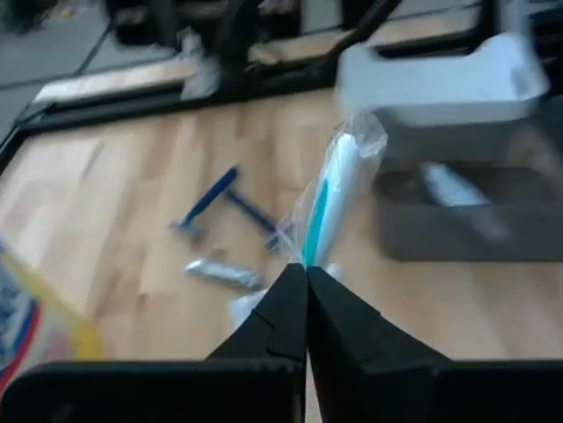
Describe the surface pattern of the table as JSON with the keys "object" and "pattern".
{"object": "table", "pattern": "wood grain"}

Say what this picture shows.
A dark gripper holds a plastic-wrapped white and teal item above a table with blue razors, a small tube and a gray bin on it.

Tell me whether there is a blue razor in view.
Yes, there is.

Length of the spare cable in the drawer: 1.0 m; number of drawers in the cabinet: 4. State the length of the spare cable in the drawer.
The spare cable in the drawer is 1.0 m long.

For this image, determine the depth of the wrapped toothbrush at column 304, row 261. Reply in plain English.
Approximately 0.114 m.

